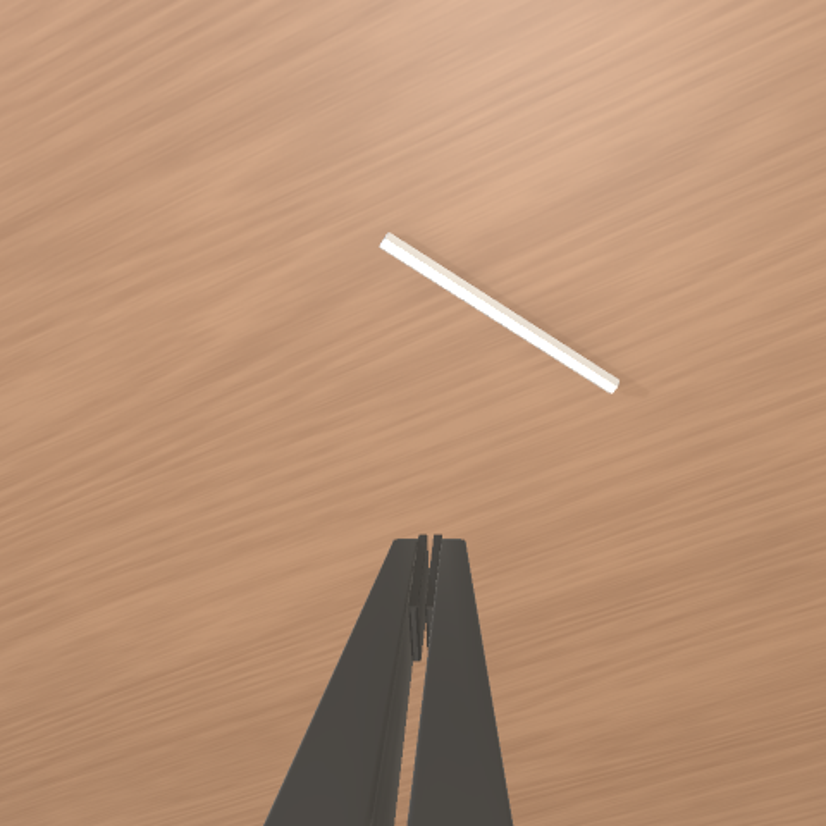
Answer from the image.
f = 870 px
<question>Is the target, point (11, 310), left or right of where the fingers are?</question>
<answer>left</answer>
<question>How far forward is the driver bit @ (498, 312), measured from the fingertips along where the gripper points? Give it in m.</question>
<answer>about 0.096 meters</answer>
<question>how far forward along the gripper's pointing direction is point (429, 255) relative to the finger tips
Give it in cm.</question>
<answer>about 10.0 centimeters</answer>
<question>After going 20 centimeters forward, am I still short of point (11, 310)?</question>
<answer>no</answer>
